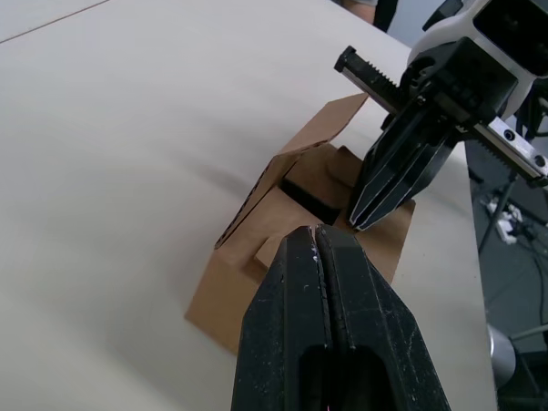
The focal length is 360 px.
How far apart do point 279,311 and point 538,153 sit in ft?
0.529

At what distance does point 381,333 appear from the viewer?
58mm

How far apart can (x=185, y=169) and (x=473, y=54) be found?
174mm

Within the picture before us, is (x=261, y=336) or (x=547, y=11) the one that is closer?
(x=261, y=336)

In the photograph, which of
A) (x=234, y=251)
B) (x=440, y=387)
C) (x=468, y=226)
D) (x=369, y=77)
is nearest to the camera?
(x=440, y=387)

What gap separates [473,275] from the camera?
0.289m

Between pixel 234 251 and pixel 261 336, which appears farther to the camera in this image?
pixel 234 251

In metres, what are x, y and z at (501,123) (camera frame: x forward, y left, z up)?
(0.158, -0.102, 0.037)

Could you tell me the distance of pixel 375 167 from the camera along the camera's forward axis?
0.157m

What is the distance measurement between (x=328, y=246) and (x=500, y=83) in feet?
0.432

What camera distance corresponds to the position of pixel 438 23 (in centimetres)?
17.3

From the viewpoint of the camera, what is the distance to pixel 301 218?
154 mm

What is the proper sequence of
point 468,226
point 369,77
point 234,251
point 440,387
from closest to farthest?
1. point 440,387
2. point 234,251
3. point 369,77
4. point 468,226

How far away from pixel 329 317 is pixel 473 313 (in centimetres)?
25.5

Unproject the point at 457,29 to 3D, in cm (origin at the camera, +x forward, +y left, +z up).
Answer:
(16.1, -8.4, 8.0)

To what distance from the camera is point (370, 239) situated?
15.5cm

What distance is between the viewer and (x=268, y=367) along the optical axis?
0.180ft

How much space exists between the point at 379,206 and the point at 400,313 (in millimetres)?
96

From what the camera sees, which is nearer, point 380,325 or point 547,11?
point 380,325

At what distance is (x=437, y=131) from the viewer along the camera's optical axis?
0.521ft

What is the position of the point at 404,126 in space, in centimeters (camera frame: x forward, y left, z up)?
(15.7, -5.8, 3.5)

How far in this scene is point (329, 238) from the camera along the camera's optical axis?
8.0 centimetres
